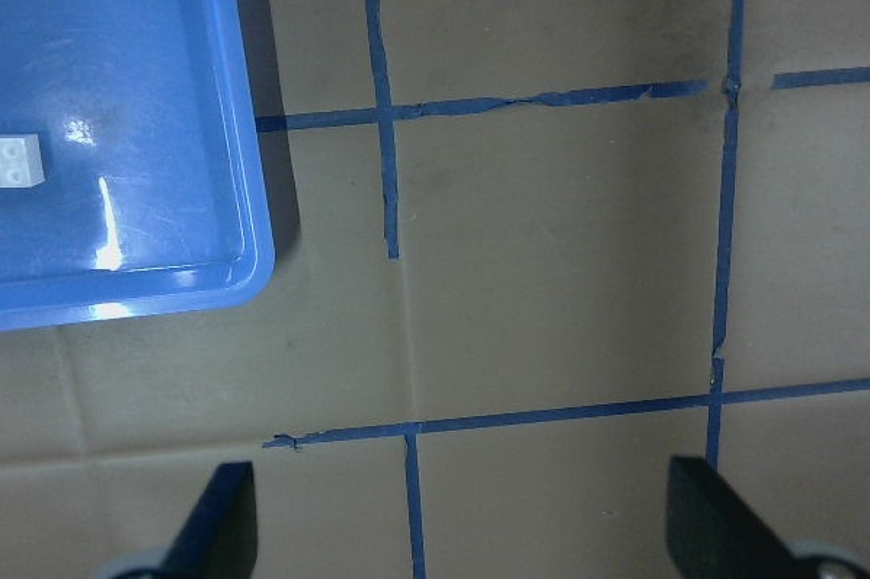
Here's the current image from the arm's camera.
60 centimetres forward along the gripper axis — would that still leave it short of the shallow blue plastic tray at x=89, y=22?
nope

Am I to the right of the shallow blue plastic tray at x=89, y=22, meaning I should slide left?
yep

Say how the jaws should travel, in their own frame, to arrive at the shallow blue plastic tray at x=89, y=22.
left: 21.5 centimetres, up: 15.9 centimetres, forward: 28.8 centimetres

